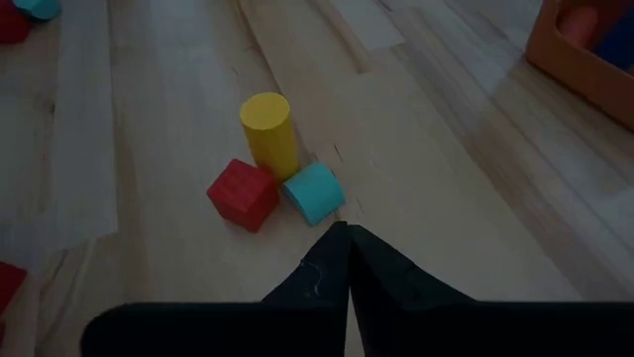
Operator: In a NumPy image array indexed as img[row, col] with row 0 at the top, is the row index of the smooth yellow cylinder at (x=264, y=112) larger than that of the light blue block at (x=313, y=191)?
Robot: no
Operator: A lid slides in horizontally and hides the small red block at (x=14, y=23) only after hiding the light blue block at (x=313, y=191). From which side of the image does it enter: right or left?
Robot: right
Operator: Putting the smooth yellow cylinder at (x=264, y=112) into the spot the small red block at (x=14, y=23) currently occupies means moving it which way in the image, left or right?
Robot: left
Operator: To stretch a string straight from the camera to one object, which needs the shorter string, the small red block at (x=14, y=23) or the light blue block at (x=313, y=191)?
Robot: the light blue block
Operator: If a ripple spread out evenly in all directions from the camera, which object would it pass first, the small red block at (x=14, y=23) or the light blue block at (x=313, y=191)?
Robot: the light blue block
